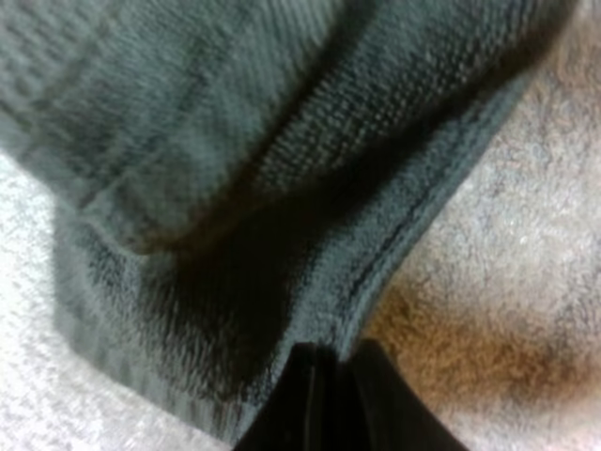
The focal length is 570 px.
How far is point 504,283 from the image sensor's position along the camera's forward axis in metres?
0.154

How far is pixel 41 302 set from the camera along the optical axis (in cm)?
15.4

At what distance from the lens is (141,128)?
0.131m

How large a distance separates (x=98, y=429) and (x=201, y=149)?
0.385 ft

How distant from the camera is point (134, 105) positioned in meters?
0.131

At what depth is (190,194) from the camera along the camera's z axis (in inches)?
5.09

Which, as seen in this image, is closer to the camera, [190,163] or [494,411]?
[190,163]

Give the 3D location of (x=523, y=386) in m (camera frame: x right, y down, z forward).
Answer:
(0.058, 0.042, 0.160)

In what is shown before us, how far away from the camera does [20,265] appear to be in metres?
0.158

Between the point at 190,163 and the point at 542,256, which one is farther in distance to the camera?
the point at 542,256

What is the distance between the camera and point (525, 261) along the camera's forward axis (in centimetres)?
15.1

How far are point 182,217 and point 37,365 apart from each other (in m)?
0.101

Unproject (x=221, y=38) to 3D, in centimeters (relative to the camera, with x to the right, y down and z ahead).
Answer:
(-2.0, -4.3, 12.5)

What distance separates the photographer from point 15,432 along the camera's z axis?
20.4 cm

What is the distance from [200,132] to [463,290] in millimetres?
80

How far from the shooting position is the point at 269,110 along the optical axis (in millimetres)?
123

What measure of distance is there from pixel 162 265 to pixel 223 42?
2.09 inches

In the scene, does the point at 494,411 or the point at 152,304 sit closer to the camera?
the point at 152,304

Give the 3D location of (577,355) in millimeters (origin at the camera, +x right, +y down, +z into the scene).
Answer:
(71, 32, 154)

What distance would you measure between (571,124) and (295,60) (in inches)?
2.76

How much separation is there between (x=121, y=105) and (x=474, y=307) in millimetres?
103
